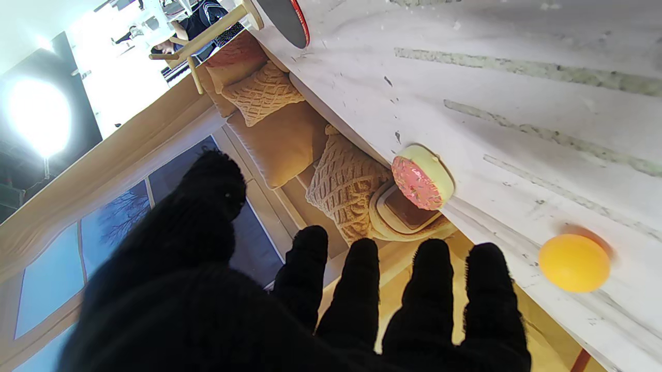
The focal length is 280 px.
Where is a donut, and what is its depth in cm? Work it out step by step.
Pixel: (421, 177)
Opposite edges: (398, 153), (445, 200)
Apparent size = √((445 - 398)² + (200 - 153)²) = 66 px
Real size ≈ 7.4 cm
Depth = focal length · real size / apparent size = 280 · 7.4 / 66 = 31.4 cm
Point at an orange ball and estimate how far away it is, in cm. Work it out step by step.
Pixel: (573, 259)
Opposite edges: (574, 234), (574, 292)
Apparent size = 292 - 234 = 58 px
Real size ≈ 3.8 cm
Depth = focal length · real size / apparent size = 280 · 3.8 / 58 = 18.3 cm
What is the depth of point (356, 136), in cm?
61.5
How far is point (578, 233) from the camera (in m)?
0.198
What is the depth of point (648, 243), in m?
0.155
